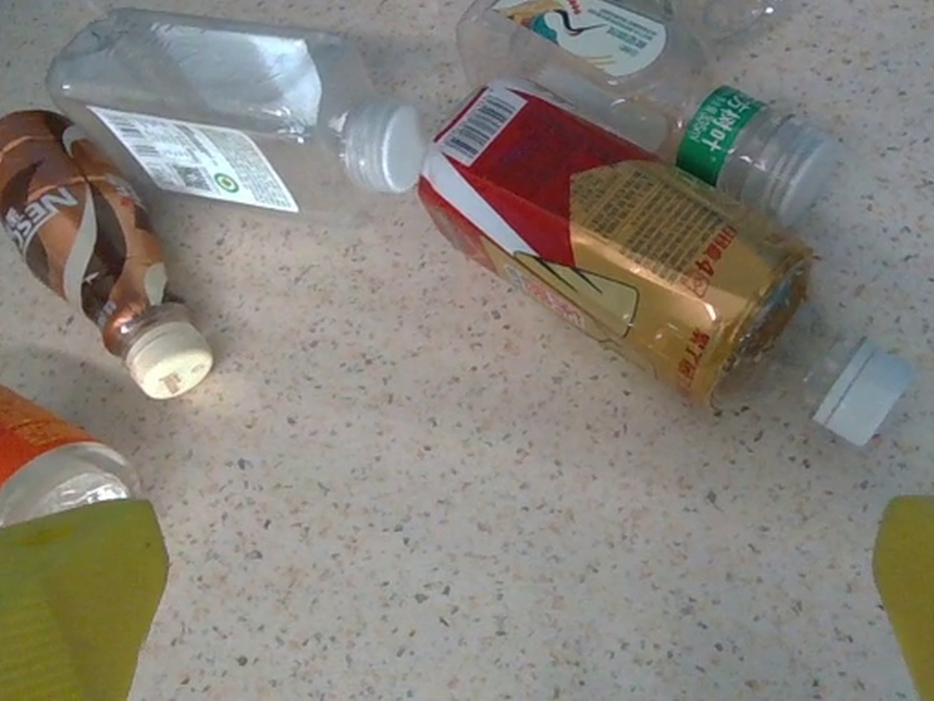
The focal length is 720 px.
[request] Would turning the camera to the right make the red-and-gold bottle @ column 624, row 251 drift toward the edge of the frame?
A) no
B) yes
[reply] A
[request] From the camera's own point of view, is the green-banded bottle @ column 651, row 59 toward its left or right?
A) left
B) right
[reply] B
